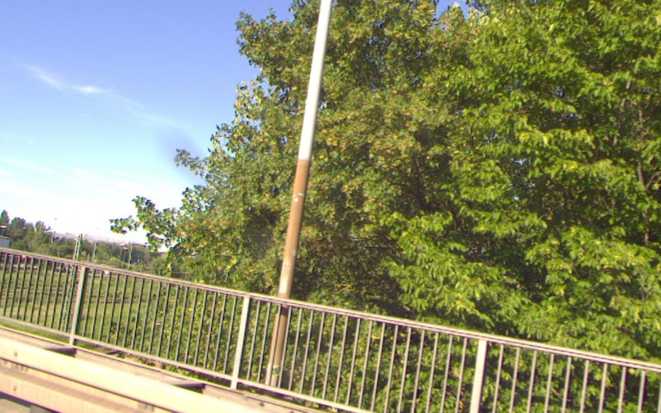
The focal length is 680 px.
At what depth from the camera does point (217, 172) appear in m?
13.4

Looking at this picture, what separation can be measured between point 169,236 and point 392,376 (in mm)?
7886

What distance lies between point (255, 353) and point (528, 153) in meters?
3.37

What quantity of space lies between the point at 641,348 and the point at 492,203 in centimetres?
211

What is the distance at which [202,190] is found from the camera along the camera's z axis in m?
13.5

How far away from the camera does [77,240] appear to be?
2972 inches

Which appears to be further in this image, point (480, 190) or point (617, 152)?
point (617, 152)

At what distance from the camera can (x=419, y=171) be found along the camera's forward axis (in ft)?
29.3

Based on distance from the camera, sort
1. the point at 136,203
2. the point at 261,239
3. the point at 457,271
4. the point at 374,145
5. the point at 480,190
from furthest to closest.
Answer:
1. the point at 136,203
2. the point at 261,239
3. the point at 374,145
4. the point at 480,190
5. the point at 457,271

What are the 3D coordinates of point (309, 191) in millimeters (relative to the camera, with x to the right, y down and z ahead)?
(-222, -147, 7215)

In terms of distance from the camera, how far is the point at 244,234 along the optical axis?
870cm

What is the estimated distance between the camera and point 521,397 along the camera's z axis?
6323mm

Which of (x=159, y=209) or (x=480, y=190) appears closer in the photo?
(x=480, y=190)

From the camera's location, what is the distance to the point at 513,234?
271 inches

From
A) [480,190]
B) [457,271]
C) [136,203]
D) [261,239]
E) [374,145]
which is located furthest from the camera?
[136,203]

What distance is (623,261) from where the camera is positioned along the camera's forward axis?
6.47m

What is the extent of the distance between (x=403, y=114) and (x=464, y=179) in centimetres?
108

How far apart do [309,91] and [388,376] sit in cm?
379

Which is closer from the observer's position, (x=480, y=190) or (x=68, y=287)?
(x=480, y=190)

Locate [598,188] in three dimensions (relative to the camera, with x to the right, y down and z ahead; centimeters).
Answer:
(254, -16, 643)

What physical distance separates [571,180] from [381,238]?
11.0ft

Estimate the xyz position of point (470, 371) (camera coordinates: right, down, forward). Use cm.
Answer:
(132, 150, 634)

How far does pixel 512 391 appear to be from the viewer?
6507 millimetres
